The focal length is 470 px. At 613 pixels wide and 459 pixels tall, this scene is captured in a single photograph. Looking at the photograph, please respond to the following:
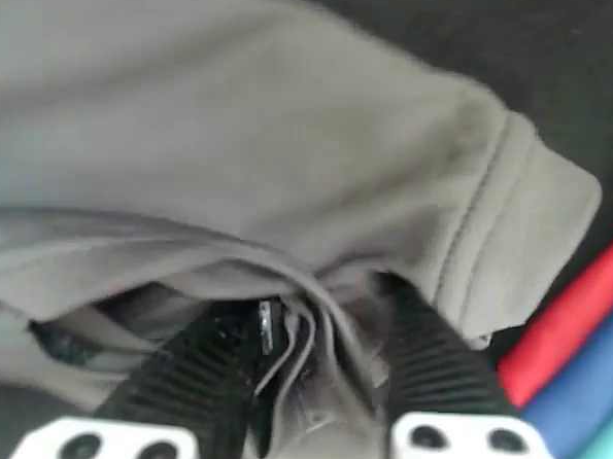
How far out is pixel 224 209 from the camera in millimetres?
136

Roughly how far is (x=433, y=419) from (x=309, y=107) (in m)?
0.087

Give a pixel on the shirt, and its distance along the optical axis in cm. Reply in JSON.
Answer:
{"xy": [235, 131], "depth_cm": 13.2}

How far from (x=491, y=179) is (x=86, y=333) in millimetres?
128

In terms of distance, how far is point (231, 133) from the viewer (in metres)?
0.132

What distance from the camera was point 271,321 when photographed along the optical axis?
0.133 meters

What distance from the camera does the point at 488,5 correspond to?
0.418 feet

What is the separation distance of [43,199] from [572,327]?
0.160 m

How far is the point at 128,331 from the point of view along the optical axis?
0.142m

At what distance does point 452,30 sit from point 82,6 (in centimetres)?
9.8

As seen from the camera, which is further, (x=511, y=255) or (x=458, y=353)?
(x=511, y=255)

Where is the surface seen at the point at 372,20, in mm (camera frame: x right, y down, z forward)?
(18, -57, 127)

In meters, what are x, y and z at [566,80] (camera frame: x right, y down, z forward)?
(0.074, -0.043, 0.134)

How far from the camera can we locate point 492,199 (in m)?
0.137

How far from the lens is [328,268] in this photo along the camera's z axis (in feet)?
0.455

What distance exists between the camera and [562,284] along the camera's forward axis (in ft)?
0.493
